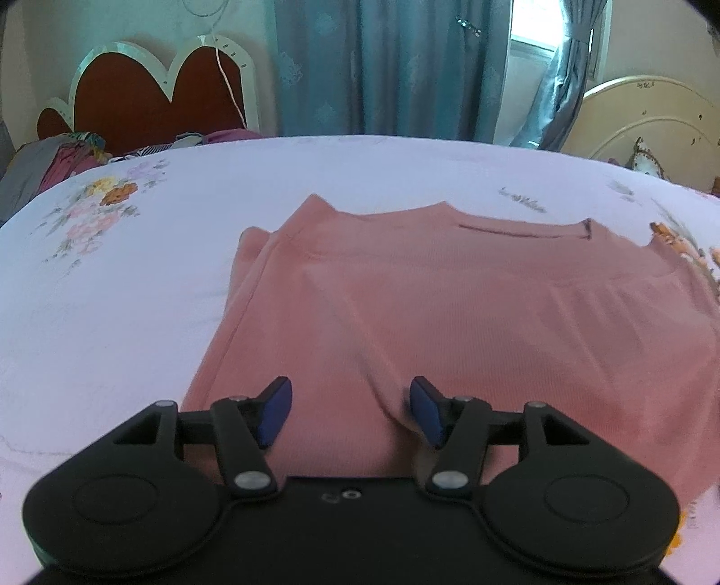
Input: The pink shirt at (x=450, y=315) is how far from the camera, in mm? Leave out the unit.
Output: 193
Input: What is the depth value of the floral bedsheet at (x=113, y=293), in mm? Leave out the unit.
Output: 229
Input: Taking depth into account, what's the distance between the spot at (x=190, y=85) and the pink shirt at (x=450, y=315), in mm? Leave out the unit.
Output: 1411
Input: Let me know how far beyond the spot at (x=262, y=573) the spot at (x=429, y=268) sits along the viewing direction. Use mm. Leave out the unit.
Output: 191
